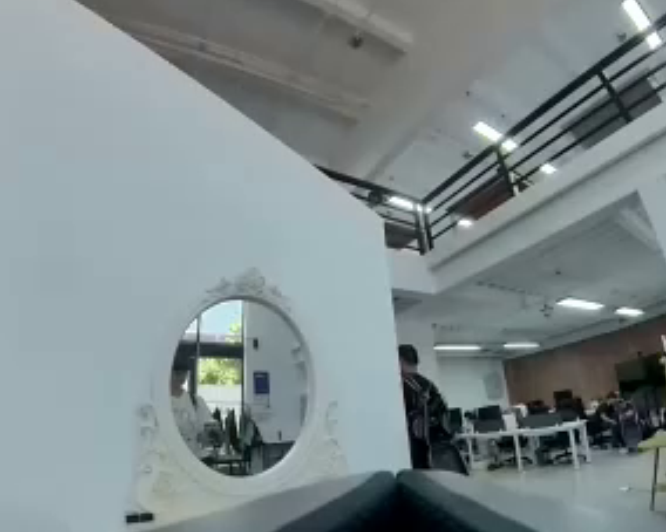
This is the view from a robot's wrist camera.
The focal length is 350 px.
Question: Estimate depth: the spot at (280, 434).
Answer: 42.4 in.

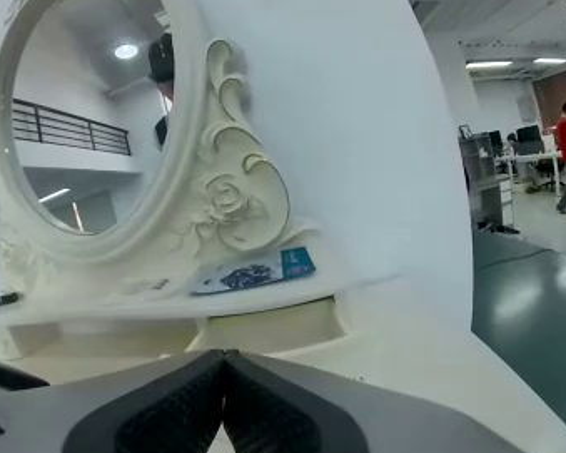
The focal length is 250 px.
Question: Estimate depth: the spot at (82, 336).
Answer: 14.2 in.

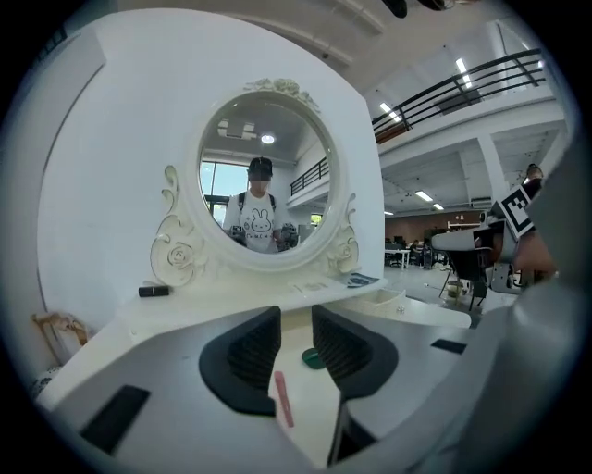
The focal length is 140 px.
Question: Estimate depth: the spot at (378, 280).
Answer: 16.4 in.

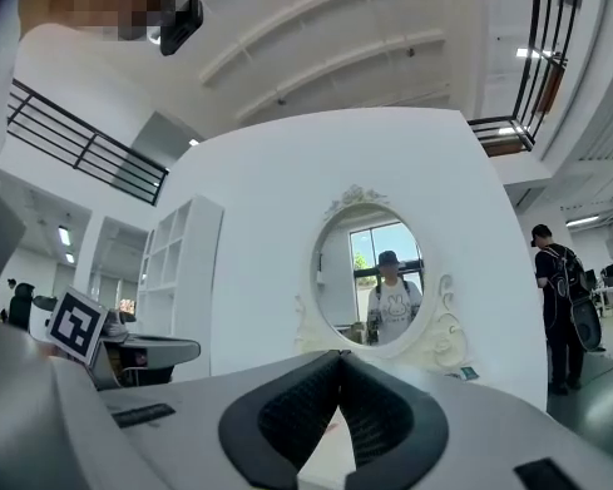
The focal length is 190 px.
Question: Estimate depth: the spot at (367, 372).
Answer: 2.9 in.

